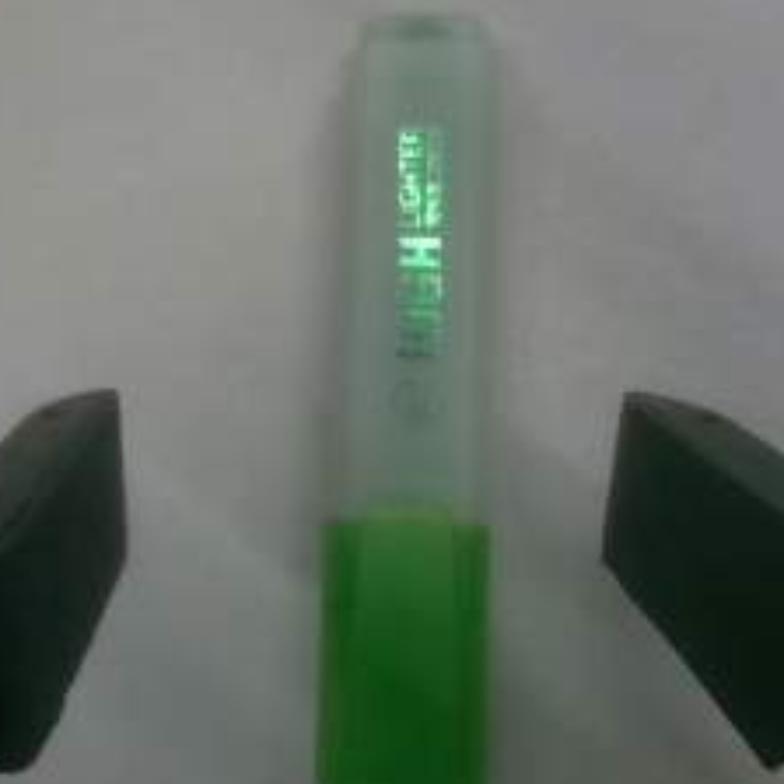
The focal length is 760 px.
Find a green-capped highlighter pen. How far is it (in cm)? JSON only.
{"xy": [404, 691], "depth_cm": 10.4}
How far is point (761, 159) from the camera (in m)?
0.128
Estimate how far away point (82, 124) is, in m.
0.142
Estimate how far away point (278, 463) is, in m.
0.128
